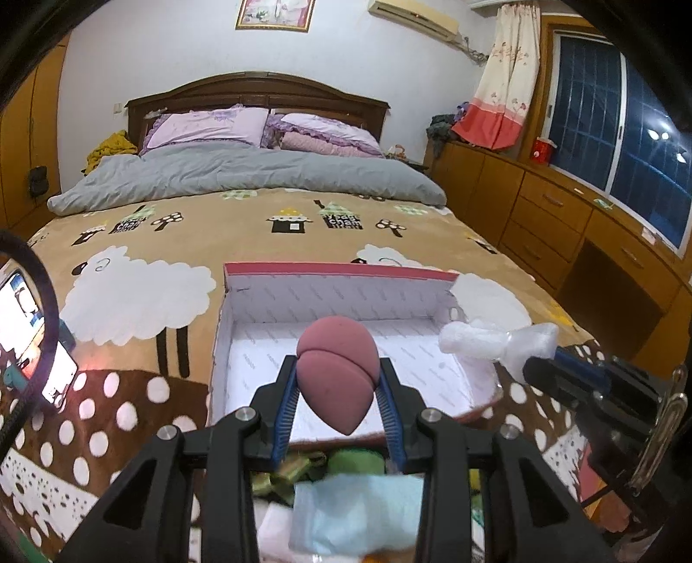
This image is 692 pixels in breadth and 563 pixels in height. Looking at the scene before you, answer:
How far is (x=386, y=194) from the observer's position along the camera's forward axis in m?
0.944

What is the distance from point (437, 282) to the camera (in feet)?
1.024

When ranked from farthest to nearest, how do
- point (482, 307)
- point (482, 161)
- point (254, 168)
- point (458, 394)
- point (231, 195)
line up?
point (482, 161) → point (254, 168) → point (231, 195) → point (482, 307) → point (458, 394)

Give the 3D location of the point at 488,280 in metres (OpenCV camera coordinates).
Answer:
(0.351, -0.035, 0.529)

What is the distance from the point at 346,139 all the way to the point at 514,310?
1355 mm

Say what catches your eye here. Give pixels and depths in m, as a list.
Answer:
- open box (328, 285): 0.296 m
- pale blue cloth (355, 510): 0.131 m
- patterned blanket (129, 242): 0.463 m
- pink teardrop-shaped makeup sponge (337, 368): 0.099 m

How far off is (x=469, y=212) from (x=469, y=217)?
38 millimetres

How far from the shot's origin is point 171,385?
0.225 m

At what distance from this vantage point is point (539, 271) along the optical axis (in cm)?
115.8

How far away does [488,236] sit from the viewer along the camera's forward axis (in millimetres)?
1521

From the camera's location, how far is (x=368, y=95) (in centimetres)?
168.5

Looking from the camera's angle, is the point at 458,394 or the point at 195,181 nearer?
the point at 458,394

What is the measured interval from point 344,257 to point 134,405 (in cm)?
42.1

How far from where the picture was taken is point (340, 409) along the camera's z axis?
97 millimetres

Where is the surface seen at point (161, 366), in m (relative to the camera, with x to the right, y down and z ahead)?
(-0.187, 0.076, 0.236)

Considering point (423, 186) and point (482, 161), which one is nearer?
point (423, 186)

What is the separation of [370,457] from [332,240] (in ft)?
1.501

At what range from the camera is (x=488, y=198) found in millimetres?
1466
